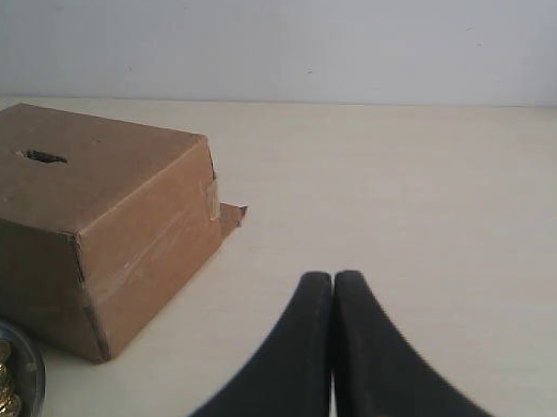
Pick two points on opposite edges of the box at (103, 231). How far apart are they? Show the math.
Physical size ≈ 17.0 cm
Edges: (82, 356), (123, 122)
Apparent size = √((123 - 82)² + (356 - 122)²) = 238 px
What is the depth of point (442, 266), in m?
0.42
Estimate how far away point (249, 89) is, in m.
0.70
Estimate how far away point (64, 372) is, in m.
0.34
